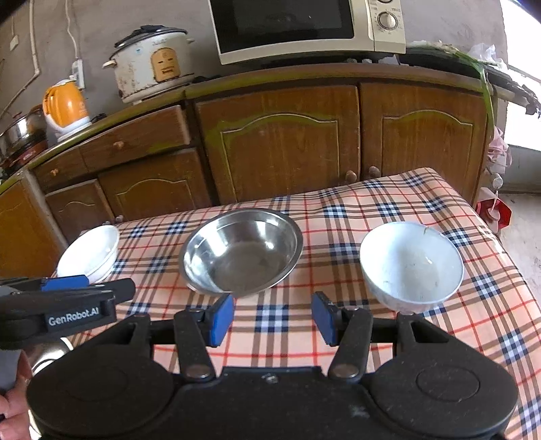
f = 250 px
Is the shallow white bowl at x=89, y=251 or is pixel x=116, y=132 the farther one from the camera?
Pixel x=116, y=132
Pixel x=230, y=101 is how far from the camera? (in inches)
19.4 inches
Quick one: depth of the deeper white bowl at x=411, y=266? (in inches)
11.5 inches
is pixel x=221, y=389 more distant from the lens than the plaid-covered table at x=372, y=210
No
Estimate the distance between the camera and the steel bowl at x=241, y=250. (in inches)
14.8 inches
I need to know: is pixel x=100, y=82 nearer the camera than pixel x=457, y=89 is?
No
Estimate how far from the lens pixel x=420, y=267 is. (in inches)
11.2 inches
